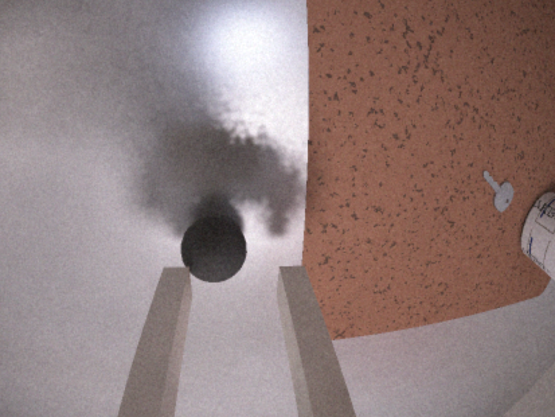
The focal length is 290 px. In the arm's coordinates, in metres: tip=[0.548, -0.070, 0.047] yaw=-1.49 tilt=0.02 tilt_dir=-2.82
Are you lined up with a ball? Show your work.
Ball: at (214, 249)
Where the gripper would land: (234, 265)
Offset right in the picture ≈ -0.010 m
Offset up in the picture ≈ 0.011 m
Picture right, in the arm's axes = (cos(yaw), sin(yaw)) = (cos(-1.49), sin(-1.49)) = (0.081, -0.997)
Picture up, in the arm's axes = (-sin(yaw), cos(yaw)) = (0.997, 0.081)
Move = offset right × picture right + offset up × picture up = -0.010 × (0.081, -0.997) + 0.011 × (0.997, 0.081) = (0.010, 0.011) m
Goal = tip + move = (0.548, -0.070) + (0.010, 0.011) = (0.558, -0.059) m
Length of the move = √(0.010² + 0.011²) = 0.015 m
Lined up (within 0.02 m)? 0.015 < 0.02, so yes
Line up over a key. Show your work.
Key: at (500, 193)
Where the gripper would land: (234, 265)
Offset right in the picture ≈ 0.222 m
Offset up in the picture ≈ 0.044 m
Picture right, in the arm's axes = (cos(yaw), sin(yaw)) = (cos(-1.49), sin(-1.49)) = (0.081, -0.997)
Picture up, in the arm's axes = (-sin(yaw), cos(yaw)) = (0.997, 0.081)
Move = offset right × picture right + offset up × picture up = 0.222 × (0.081, -0.997) + 0.044 × (0.997, 0.081) = (0.062, -0.218) m
Goal = tip + move = (0.548, -0.070) + (0.062, -0.218) = (0.610, -0.288) m
Length of the move = √(0.062² + (-0.218)²) = 0.227 m
Lined up before the move (within 0.02 m)? 0.227 ≥ 0.02, so no
